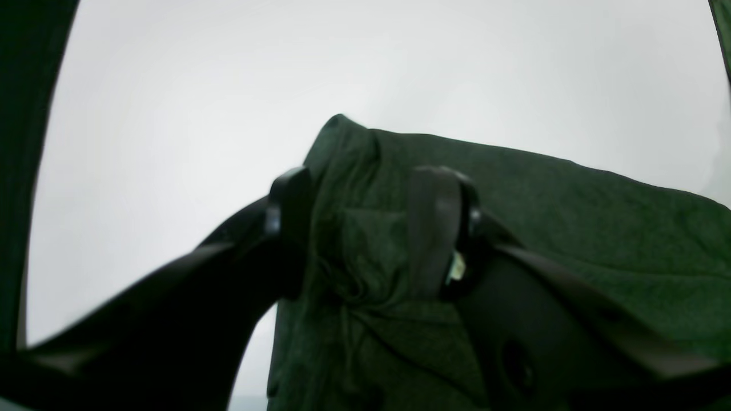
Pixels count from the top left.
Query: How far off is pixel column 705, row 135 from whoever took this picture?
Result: The camera is 24.1 cm from pixel column 705, row 135.
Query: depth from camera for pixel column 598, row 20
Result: It's about 23.1 cm away.
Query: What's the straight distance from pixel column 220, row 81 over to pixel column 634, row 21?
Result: Approximately 30.6 cm.
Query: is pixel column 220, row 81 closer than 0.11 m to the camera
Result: No.
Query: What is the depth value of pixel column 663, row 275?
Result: 21.1 cm, roughly.
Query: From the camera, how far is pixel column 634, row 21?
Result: It's roughly 23.7 cm from the lens.
